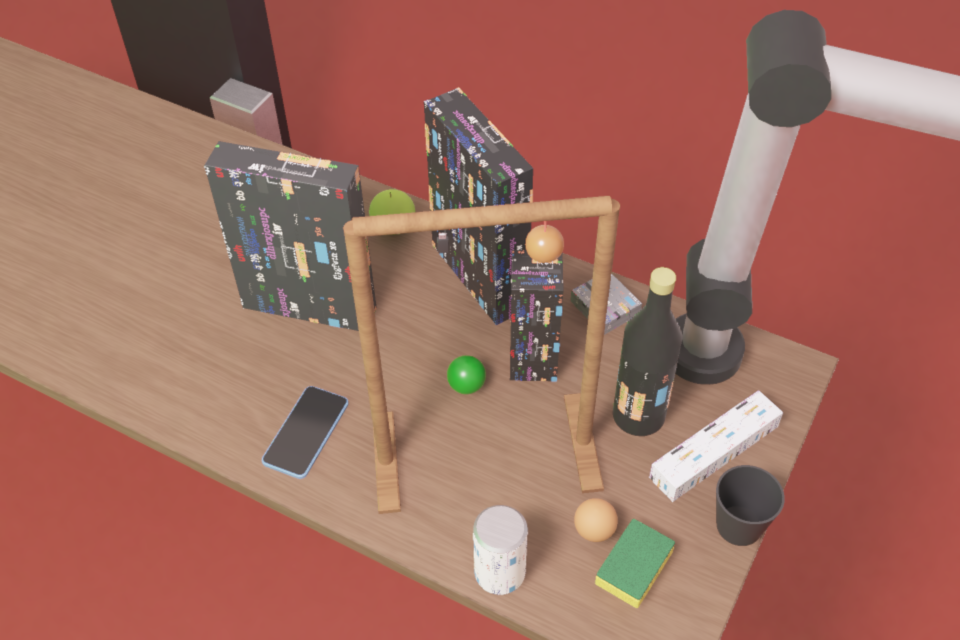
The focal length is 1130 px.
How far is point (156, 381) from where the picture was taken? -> about 1.67 metres
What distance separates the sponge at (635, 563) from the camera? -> about 1.45 metres
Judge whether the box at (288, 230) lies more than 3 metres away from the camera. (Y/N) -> N
